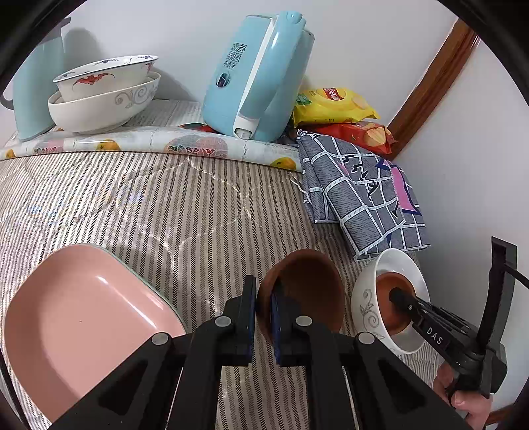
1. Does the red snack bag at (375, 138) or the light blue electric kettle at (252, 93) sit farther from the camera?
the red snack bag
